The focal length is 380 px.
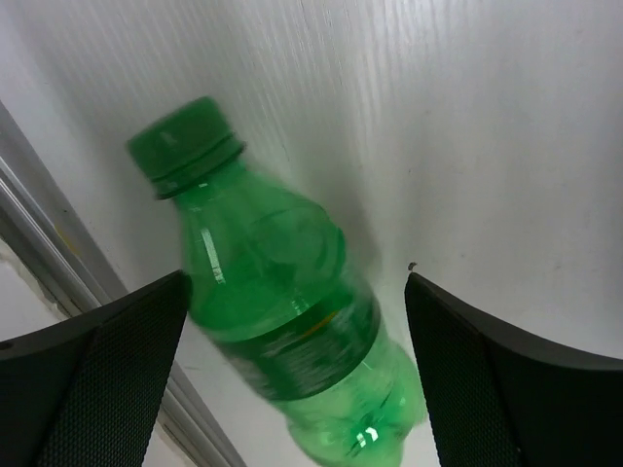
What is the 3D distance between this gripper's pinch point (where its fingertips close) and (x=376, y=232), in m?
0.041

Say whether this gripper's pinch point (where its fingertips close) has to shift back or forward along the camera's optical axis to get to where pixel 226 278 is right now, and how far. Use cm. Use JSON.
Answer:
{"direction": "back", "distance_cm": 2.7}

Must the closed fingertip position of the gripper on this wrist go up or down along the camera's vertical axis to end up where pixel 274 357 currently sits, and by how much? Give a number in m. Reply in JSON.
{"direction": "down", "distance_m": 0.021}

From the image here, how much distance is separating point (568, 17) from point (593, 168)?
58mm

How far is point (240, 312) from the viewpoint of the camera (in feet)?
0.396

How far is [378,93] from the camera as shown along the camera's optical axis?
0.441 ft

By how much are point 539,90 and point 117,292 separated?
0.194 m

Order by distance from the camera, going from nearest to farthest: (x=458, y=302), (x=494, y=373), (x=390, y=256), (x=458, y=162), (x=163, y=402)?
(x=494, y=373) → (x=458, y=302) → (x=458, y=162) → (x=390, y=256) → (x=163, y=402)

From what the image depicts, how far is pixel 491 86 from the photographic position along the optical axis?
0.437ft

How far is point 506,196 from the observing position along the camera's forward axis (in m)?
0.154

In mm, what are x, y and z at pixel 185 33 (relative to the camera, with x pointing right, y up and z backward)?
(-42, 68, -125)

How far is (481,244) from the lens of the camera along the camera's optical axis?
0.543 ft

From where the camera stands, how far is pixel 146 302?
0.374 feet

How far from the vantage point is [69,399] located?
7.8 centimetres

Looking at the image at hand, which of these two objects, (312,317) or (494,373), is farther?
(312,317)

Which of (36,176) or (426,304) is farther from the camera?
(36,176)

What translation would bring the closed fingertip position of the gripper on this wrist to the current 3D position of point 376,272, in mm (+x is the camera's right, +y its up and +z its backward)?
(35, 1, -23)

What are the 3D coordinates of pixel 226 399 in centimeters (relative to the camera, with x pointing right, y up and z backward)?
(-4.8, -9.0, -21.3)

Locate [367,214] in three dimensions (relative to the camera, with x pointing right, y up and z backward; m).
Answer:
(0.023, 0.010, -0.158)

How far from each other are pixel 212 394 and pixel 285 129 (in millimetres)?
152

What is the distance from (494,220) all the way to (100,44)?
16.1 centimetres

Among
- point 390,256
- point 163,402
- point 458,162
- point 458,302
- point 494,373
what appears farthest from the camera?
point 163,402

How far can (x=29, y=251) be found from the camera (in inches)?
6.54

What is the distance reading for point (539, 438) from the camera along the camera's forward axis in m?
0.063

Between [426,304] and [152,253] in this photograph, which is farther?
[152,253]

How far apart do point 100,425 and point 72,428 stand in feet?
0.038

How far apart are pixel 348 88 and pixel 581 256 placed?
5.07 inches
